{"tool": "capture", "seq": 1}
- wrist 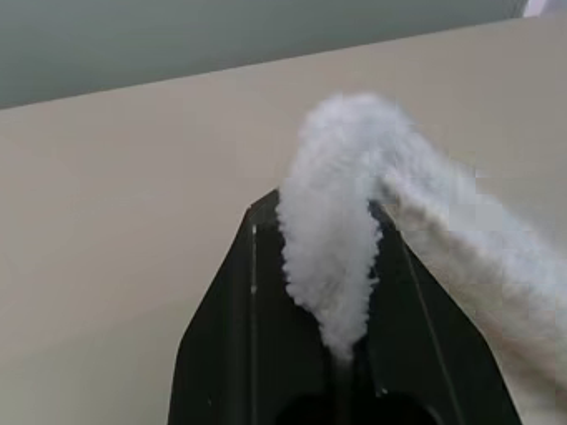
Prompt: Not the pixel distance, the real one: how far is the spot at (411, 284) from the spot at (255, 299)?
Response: 0.7 inches.

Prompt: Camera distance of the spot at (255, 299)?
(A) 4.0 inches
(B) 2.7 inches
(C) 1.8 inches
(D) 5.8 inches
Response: (B)

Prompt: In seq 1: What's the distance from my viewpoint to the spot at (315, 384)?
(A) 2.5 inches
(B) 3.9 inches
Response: (A)

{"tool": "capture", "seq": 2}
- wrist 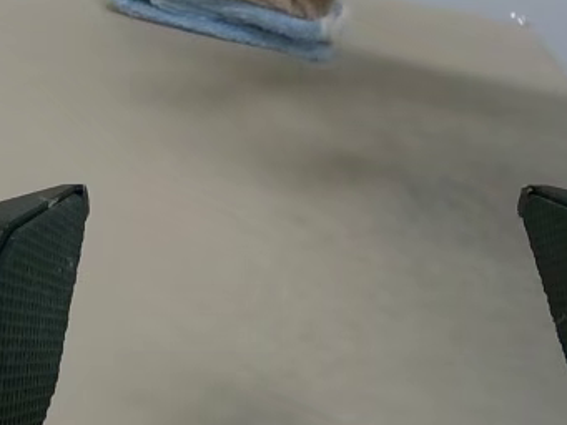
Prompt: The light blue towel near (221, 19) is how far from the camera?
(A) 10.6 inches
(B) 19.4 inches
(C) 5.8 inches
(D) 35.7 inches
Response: (B)

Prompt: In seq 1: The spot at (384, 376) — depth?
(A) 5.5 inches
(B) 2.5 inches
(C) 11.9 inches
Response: (B)

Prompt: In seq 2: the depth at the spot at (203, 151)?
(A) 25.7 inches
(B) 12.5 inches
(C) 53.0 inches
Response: (B)

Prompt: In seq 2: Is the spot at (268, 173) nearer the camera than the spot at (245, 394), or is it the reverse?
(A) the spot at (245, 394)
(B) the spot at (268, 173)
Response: (A)

